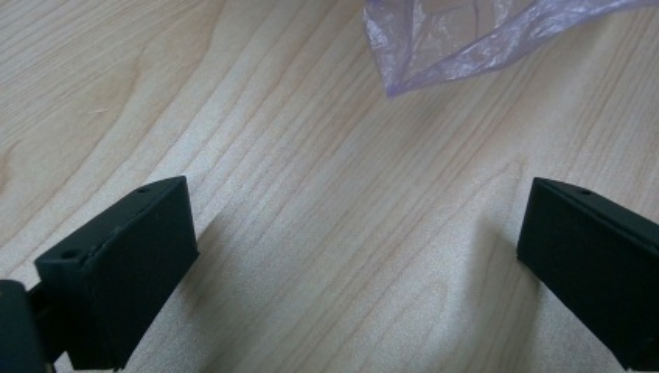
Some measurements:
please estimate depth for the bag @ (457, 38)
~13.0 centimeters.
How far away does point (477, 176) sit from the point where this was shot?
~10.5 centimeters.
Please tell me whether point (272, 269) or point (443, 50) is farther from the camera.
Point (443, 50).
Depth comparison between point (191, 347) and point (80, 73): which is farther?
Point (80, 73).
